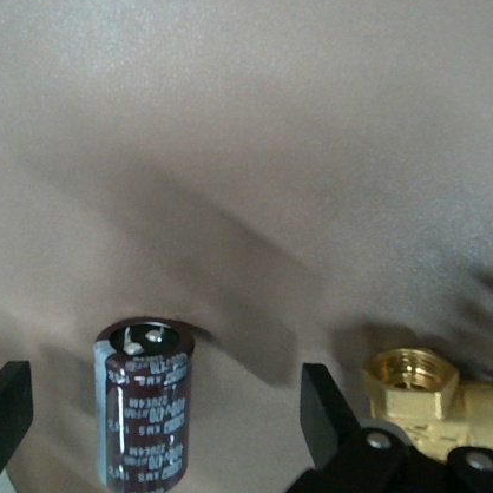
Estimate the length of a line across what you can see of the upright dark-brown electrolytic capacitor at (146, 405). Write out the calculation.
Actual size ≈ 2.8 cm
Endpoints: (96, 405), (189, 405)
Size in the image = 189 - 96 = 93 px
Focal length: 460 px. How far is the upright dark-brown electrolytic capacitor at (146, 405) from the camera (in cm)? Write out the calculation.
Depth = focal length × actual size / size in the image = 460 × 2.8 / 93 = 13.8 cm
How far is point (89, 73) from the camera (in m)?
0.136
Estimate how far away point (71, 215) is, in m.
0.147
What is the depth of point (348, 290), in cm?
14.6
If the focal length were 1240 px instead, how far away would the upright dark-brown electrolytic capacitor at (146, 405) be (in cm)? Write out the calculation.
Depth = focal length × actual size / size in the image = 1240 × 2.8 / 93 = 37.3 cm
